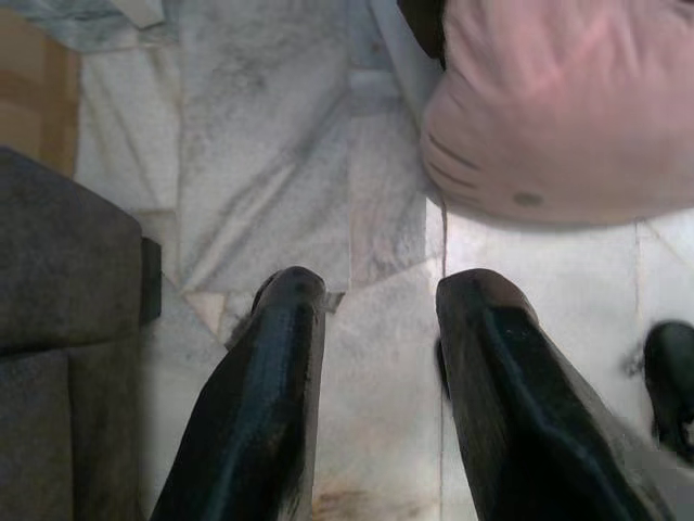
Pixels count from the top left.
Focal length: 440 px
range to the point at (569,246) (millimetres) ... 622
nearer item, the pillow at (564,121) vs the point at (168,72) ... pillow at (564,121)
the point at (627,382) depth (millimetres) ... 602
